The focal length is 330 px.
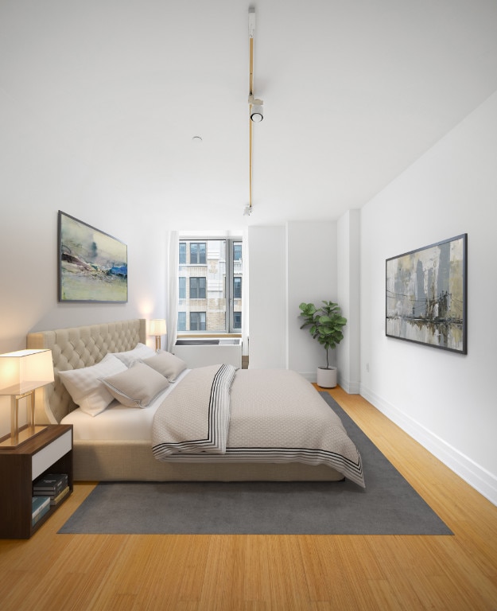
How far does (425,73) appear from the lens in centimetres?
191

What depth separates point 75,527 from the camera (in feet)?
6.13

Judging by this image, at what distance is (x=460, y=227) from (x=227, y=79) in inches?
77.1

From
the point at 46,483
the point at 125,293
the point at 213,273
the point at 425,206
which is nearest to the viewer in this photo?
the point at 46,483

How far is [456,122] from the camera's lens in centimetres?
244

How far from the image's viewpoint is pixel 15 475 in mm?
1749

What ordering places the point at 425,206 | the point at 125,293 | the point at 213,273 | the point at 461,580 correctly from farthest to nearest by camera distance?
the point at 213,273 > the point at 125,293 > the point at 425,206 > the point at 461,580

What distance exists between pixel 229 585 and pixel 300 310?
13.8ft

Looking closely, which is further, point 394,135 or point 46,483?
point 394,135

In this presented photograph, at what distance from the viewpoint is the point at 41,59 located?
71.2 inches

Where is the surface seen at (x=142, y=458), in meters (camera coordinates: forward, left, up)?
(2.29, 0.74, -1.07)

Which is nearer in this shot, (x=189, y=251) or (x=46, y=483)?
(x=46, y=483)

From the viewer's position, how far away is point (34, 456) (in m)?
1.81

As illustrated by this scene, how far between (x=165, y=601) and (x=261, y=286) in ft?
14.9

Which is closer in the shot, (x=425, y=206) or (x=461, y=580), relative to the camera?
(x=461, y=580)

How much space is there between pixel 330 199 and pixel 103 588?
4.23 metres

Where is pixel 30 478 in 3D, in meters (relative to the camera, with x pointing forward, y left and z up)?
(1.76, 1.18, -0.93)

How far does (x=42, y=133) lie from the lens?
2486 mm

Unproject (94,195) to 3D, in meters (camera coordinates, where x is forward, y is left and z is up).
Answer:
(3.28, 1.55, 1.10)

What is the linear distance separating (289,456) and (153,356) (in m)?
2.00

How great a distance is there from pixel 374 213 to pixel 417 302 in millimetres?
1572

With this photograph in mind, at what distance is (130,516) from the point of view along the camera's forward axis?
6.46 feet

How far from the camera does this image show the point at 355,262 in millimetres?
4703
